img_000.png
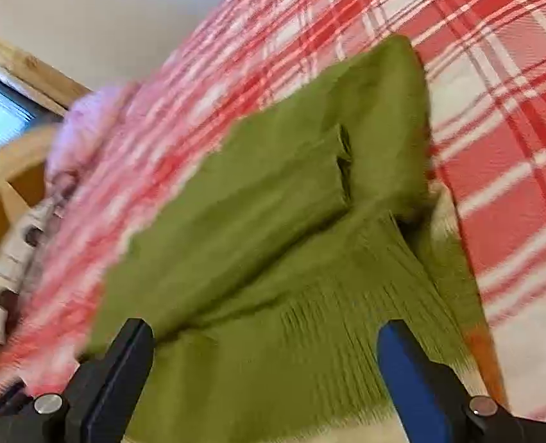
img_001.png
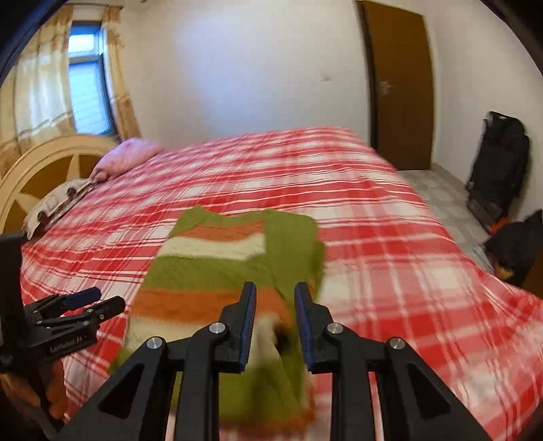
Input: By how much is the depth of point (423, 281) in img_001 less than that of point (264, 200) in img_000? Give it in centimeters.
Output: 10.1
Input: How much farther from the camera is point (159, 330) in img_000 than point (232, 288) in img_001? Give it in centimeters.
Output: 11.8
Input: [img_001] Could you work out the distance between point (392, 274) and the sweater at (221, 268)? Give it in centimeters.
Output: 20.4
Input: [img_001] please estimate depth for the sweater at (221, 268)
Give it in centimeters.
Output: 22.0
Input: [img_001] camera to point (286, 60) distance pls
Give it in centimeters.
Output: 154.9
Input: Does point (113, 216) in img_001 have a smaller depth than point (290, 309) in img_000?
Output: no
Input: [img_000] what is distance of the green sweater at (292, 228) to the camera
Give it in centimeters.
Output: 25.3
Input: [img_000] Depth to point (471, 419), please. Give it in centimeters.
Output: 6.9
